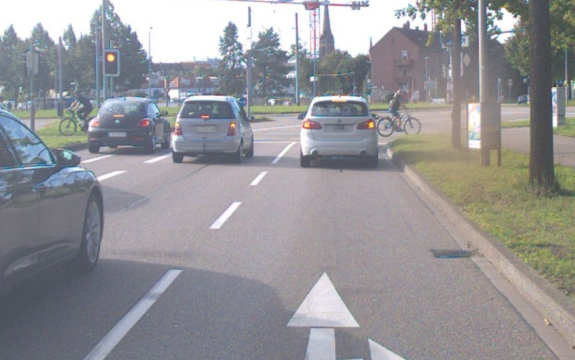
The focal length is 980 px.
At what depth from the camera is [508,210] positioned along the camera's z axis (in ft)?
39.9

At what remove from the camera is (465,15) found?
23.7 metres

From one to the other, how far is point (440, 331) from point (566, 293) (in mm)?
1182

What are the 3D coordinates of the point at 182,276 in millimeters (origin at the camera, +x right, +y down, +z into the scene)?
(-919, 807, 8818)

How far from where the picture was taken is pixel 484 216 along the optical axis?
11745mm

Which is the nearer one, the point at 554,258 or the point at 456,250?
the point at 554,258

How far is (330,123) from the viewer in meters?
21.9

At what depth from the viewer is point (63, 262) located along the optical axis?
8.67m

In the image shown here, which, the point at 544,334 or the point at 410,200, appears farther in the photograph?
the point at 410,200

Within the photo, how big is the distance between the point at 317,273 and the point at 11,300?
2.73 metres

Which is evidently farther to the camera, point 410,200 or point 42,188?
point 410,200

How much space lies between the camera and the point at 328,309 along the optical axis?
24.4 ft

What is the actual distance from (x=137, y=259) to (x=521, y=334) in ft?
14.0

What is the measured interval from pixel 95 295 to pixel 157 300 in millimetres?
560

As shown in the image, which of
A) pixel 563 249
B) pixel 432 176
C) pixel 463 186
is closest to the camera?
pixel 563 249

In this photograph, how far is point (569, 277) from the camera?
7.84 meters

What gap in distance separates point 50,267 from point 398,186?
10795 millimetres

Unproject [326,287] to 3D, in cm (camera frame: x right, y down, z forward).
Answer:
(33, 86, 837)

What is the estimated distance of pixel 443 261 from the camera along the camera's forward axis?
9.77 metres

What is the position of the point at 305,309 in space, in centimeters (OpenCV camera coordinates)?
(14, 92, 744)

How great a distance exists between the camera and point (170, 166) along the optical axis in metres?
22.9

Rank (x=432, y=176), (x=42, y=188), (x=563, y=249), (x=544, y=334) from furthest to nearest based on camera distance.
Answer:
(x=432, y=176)
(x=563, y=249)
(x=42, y=188)
(x=544, y=334)

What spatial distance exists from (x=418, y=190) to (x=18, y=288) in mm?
10280
